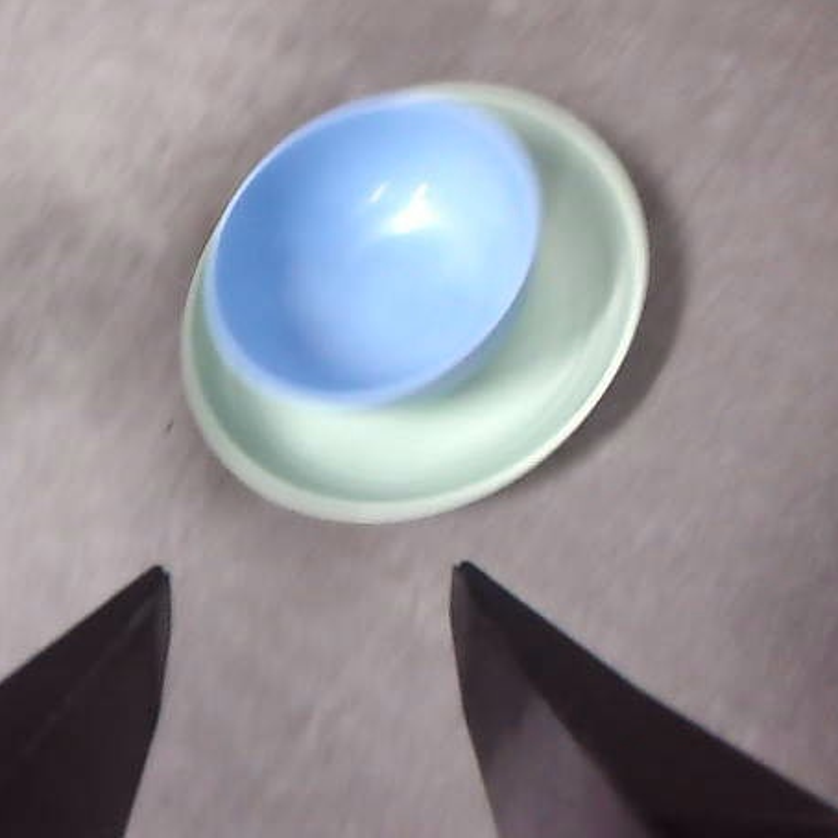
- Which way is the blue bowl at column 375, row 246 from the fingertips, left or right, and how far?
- Right 3.1 cm.
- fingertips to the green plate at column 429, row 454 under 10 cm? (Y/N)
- N.
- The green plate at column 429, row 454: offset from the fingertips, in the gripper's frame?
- Right 4.9 cm; down 7.2 cm; forward 19.7 cm.
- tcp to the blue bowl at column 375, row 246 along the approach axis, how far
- Approx. 27.0 cm.
